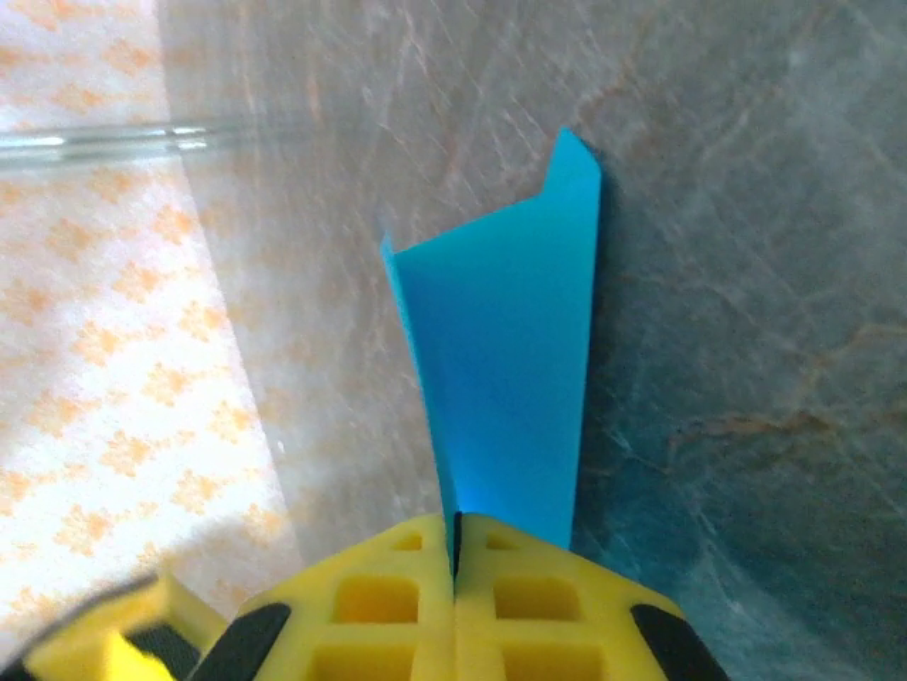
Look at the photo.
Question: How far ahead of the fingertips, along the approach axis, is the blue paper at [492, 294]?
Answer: about 3.4 cm

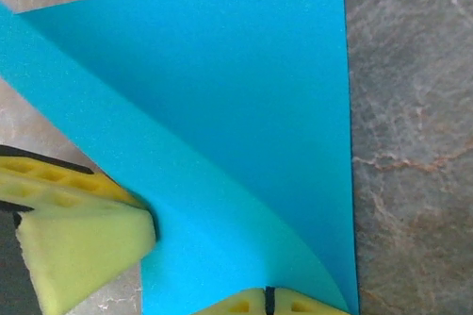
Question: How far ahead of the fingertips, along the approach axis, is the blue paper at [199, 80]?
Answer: about 3.0 cm

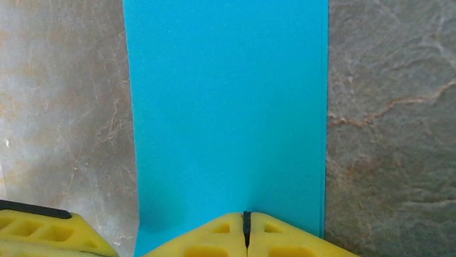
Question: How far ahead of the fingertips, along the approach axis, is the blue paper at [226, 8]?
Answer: about 2.4 cm

